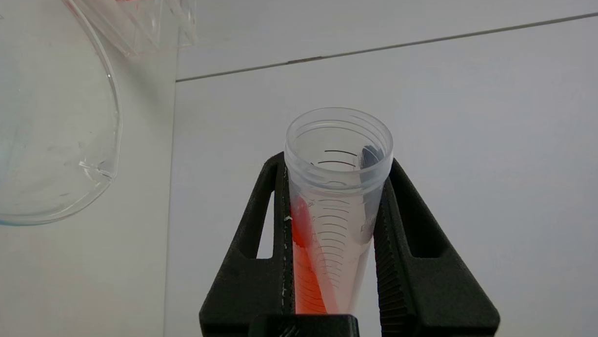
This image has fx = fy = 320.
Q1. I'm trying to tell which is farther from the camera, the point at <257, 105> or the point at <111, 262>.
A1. The point at <257, 105>.

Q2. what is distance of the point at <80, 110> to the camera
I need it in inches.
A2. About 9.8 inches.

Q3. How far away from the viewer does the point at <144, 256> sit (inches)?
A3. About 11.9 inches.

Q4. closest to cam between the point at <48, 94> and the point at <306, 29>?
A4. The point at <48, 94>.

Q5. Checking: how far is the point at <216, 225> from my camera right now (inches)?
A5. About 13.7 inches.

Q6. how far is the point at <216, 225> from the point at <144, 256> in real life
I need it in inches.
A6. About 3.0 inches.

